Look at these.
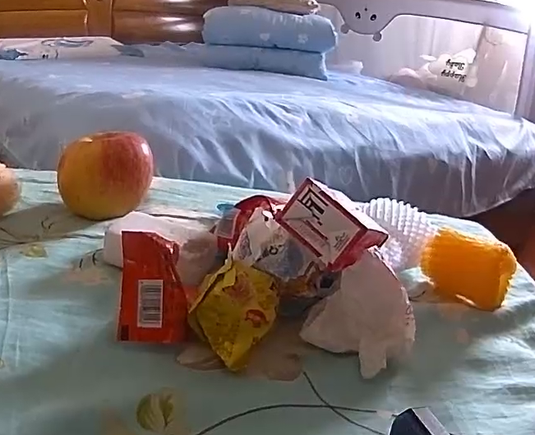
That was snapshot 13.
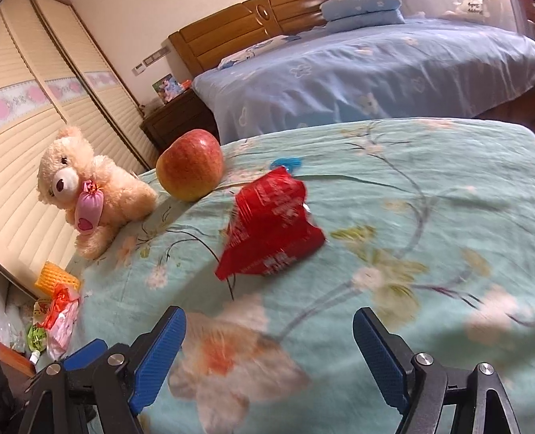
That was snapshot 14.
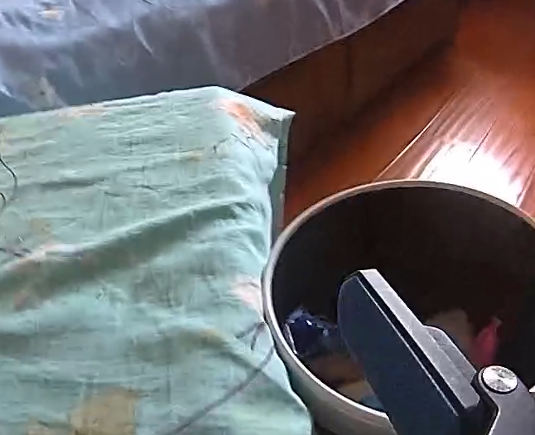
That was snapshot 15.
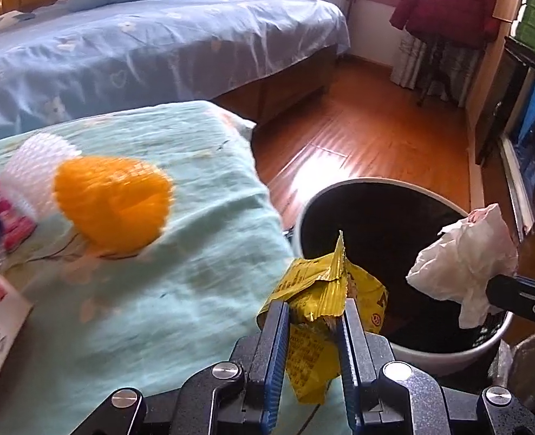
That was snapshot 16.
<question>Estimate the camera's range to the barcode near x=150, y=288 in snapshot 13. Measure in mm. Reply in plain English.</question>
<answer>It's roughly 298 millimeters from the lens.</answer>
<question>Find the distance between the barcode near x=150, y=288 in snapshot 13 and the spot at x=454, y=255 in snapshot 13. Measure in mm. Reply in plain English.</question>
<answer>Around 243 millimeters.</answer>
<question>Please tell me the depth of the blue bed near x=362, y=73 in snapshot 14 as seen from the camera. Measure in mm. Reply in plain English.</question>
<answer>The camera is 350 millimeters from the blue bed near x=362, y=73 in snapshot 14.</answer>
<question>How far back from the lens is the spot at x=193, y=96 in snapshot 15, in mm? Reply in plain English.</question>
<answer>416 millimeters from the camera.</answer>
